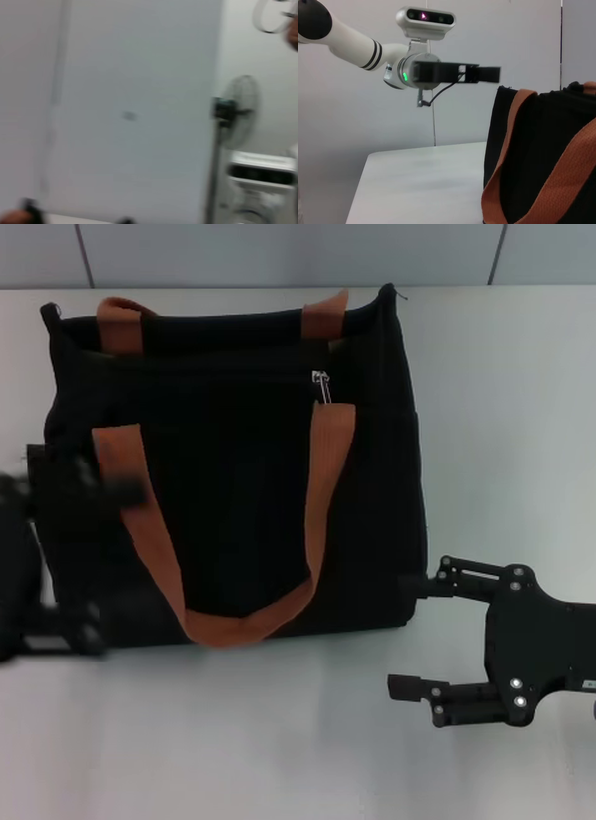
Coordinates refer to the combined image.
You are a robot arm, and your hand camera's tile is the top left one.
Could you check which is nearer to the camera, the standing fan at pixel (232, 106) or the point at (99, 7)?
The point at (99, 7)
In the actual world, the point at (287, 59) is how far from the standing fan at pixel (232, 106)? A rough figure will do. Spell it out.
Eighteen inches
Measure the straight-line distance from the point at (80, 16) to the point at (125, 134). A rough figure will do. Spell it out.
Twelve inches
